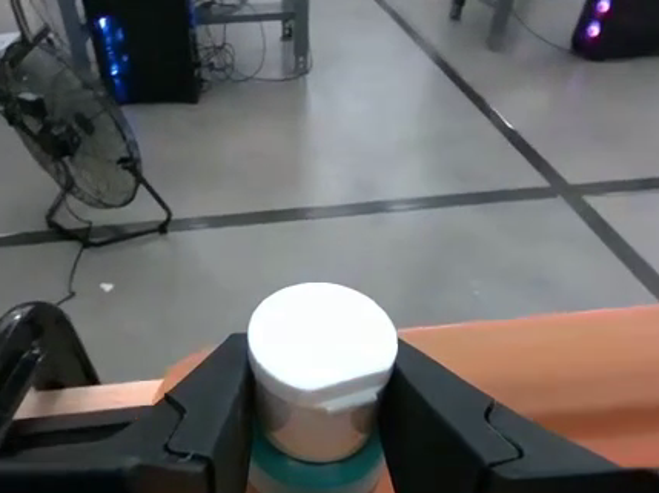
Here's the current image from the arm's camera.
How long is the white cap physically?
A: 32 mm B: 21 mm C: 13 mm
A: 32 mm
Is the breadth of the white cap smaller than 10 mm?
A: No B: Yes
A: No
